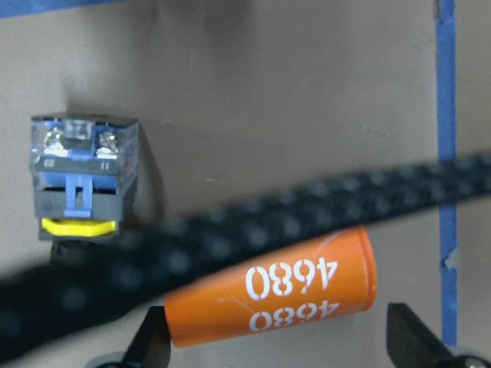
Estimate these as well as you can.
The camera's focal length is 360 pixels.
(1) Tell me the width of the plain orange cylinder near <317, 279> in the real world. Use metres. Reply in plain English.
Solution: roughly 0.028 m
